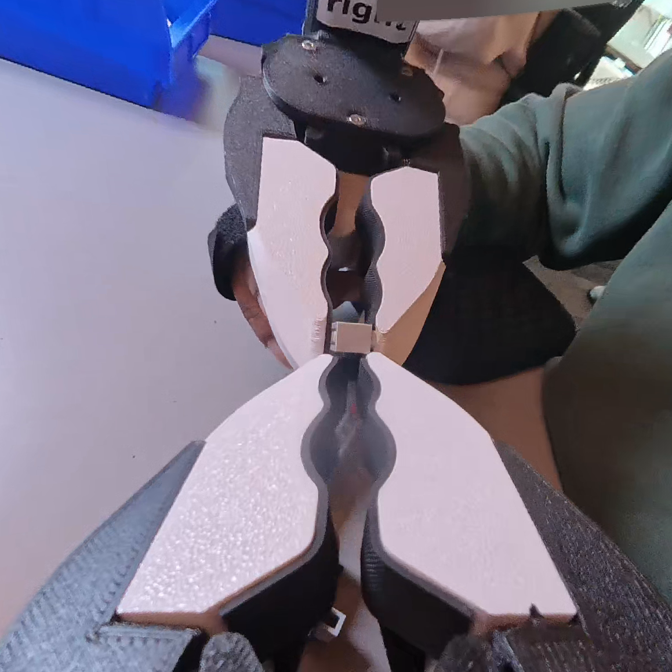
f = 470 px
Q1. checking depth order, the point at (238, 131) or the point at (262, 292) nearer the camera?
A1. The point at (262, 292)

Q2. Quick one: the point at (230, 83) or the point at (47, 523), which is farther out from the camera?
A2. The point at (230, 83)

Q3. From this vantage point, how far off is the point at (560, 126), in centimetres?
A3. 36.4 cm

Q4. What's the camera's distance to the point at (433, 186), in centimetres?
A4. 18.3 cm

Q5. i need the depth for the point at (432, 70)
I need it in centimetres.
A5. 94.8 cm

Q6. How far apart, point to point, are the point at (262, 292) and the point at (560, 126), in centimetres?
A6. 31.6 cm

